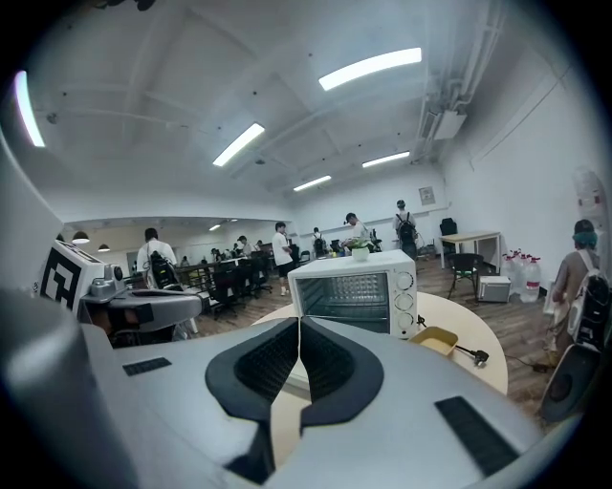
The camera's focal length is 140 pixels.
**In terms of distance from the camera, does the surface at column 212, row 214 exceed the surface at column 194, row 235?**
no

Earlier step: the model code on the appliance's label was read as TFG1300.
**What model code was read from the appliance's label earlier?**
The model code read earlier was TFG1300.

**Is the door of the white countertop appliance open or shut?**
The door is shut.

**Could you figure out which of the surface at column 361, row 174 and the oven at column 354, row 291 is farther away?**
surface at column 361, row 174

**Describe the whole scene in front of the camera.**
A gripper with dark jaws points towards a pale round table holding a white appliance with a glass front, a small potted plant on top and a yellowish tray beside it. Behind it is a large white room with a wood-look floor, long ceiling lights, desks and chairs. Several people are standing around the room, some of them wearing backpacks.

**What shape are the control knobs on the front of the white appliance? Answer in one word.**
Round

